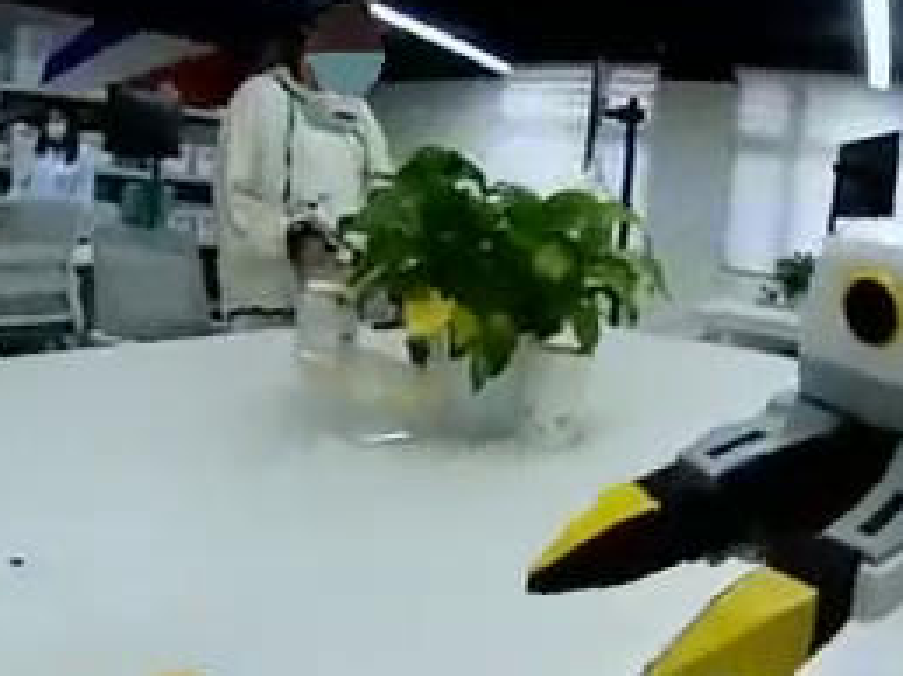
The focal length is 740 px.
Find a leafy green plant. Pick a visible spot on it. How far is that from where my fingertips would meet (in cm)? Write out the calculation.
Where the fingertips would meet: pixel (462, 630), depth ≈ 12.4 cm
Leafy green plant: pixel (498, 264), depth ≈ 79.9 cm
Ahead = object depth − fingertip depth = 79.9 − 12.4 = 67.5 cm
Right of the fingertips ≈ 2.6 cm
Down from the fingertips ≈ -13.8 cm
Total distance = √(ahead² + right² + down²) = √(67.5² + 2.6² + (-13.8)²) = 68.9 cm
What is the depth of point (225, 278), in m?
1.64
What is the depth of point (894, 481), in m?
0.20
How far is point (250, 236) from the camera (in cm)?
155.6
